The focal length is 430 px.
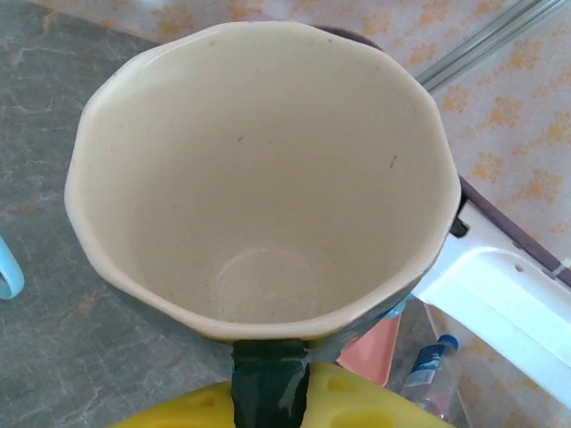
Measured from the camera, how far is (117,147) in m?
0.102

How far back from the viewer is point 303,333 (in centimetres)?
7.2

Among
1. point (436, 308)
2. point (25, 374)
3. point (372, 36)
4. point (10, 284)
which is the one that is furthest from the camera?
point (436, 308)

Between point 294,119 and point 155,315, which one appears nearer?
point 155,315

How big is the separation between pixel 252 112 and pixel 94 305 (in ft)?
1.013

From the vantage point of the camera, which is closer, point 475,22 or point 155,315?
point 155,315

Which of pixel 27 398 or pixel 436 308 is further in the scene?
pixel 436 308

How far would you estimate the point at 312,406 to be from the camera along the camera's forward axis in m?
0.073

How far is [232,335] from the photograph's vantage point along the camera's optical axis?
2.75 inches

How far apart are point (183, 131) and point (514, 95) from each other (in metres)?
0.770

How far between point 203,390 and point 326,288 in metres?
0.071

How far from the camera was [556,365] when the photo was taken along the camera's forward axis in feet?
0.797

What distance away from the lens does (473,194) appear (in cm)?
27.6

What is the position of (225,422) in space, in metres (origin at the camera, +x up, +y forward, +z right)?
(-0.034, 0.068, -0.010)

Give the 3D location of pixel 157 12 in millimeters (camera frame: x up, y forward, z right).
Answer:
(253, 538, -161)

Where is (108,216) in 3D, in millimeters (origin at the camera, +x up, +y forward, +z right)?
(-1, 96, -40)

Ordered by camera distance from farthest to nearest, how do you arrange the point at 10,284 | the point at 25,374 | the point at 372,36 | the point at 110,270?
the point at 372,36, the point at 25,374, the point at 10,284, the point at 110,270

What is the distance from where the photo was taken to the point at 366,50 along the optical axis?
111mm

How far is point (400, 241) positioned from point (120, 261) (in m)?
0.066

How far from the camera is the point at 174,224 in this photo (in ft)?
0.419

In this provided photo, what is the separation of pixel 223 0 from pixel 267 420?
578mm

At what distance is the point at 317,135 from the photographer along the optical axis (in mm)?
128

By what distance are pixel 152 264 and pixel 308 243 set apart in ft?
0.179
